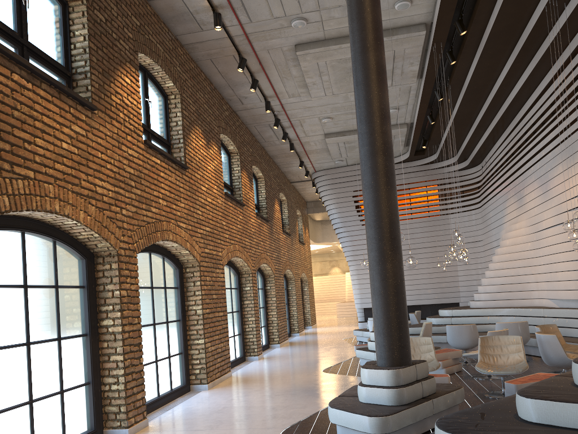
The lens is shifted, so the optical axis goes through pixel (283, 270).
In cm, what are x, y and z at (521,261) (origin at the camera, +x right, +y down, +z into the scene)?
(542, -20, 1134)

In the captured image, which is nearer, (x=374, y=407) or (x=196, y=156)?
(x=374, y=407)

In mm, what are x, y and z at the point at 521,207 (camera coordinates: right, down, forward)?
(5600, -1496, 11680)

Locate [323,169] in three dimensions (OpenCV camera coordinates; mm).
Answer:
(1483, -3771, 18483)

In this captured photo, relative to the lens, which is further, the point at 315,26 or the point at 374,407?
the point at 315,26

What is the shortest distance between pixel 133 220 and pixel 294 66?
543 cm

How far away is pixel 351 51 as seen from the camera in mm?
5587

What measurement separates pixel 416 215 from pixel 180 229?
37.4 ft

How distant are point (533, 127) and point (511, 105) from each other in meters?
0.82

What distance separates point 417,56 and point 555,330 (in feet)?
18.7

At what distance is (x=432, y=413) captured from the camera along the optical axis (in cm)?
520

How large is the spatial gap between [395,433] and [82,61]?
5.36 metres

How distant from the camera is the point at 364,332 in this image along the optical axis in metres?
14.6

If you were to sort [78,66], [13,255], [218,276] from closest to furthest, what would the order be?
[13,255] → [78,66] → [218,276]

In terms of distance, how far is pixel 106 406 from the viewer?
600cm

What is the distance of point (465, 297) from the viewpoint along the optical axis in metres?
16.8

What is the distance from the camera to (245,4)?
781cm

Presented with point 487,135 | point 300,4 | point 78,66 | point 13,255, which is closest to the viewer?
point 13,255

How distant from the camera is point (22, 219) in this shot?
16.1 feet

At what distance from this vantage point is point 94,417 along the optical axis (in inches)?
230

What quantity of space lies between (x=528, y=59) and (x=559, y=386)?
7819 millimetres

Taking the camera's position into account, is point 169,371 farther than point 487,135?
No

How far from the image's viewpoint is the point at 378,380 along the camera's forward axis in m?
5.15
